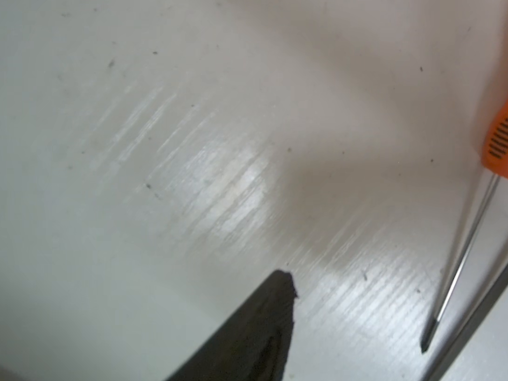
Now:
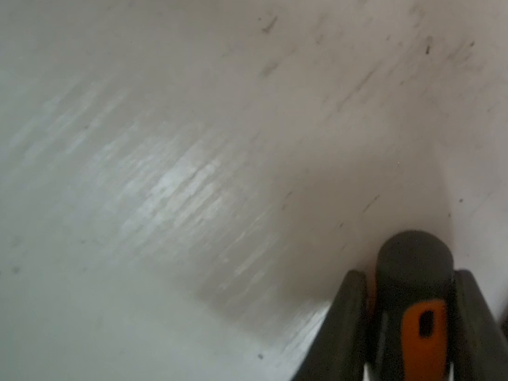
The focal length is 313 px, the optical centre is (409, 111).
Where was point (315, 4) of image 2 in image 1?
out of view
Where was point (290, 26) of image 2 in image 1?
out of view
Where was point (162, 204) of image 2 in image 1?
out of view
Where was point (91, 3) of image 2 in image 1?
out of view
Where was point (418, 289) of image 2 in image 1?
moved
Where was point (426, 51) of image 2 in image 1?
out of view
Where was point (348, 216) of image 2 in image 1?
out of view
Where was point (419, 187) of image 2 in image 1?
out of view
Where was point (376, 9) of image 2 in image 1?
out of view
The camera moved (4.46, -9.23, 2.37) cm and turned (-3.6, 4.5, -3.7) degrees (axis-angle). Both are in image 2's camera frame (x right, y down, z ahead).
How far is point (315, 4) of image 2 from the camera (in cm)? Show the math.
In image 1: out of view, so can't triangulate
Depth ≈ 8.2 cm
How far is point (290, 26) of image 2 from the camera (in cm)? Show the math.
In image 1: out of view, so can't triangulate
Depth ≈ 8.1 cm
